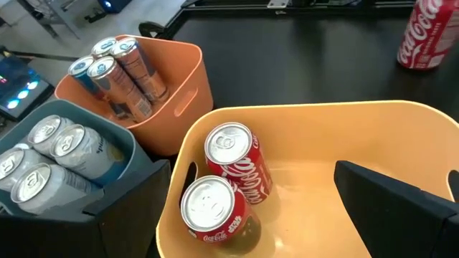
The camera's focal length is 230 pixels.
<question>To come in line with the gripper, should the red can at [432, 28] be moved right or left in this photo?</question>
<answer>left</answer>
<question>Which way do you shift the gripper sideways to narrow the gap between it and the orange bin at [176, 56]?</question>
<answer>left</answer>
